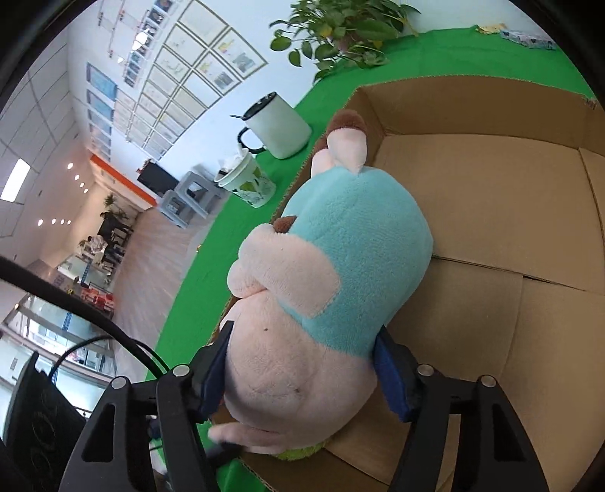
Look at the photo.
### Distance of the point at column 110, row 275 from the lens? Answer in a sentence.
The distance from the camera to the point at column 110, row 275 is 547.7 cm.

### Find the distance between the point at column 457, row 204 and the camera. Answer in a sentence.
The point at column 457, row 204 is at a depth of 16.4 cm.

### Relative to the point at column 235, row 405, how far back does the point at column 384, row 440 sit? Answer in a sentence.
Relative to the point at column 235, row 405, the point at column 384, row 440 is further back by 3.3 cm.

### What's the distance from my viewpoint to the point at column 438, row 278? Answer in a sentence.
The point at column 438, row 278 has a depth from the camera of 15.2 cm.

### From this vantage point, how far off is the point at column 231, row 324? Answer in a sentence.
Judging by eye, the point at column 231, row 324 is 10.0 cm from the camera.

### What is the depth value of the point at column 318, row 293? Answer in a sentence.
From the lens, the point at column 318, row 293 is about 9.0 cm away.

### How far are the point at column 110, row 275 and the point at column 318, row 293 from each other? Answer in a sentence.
The point at column 110, row 275 and the point at column 318, row 293 sit about 817.9 cm from each other.

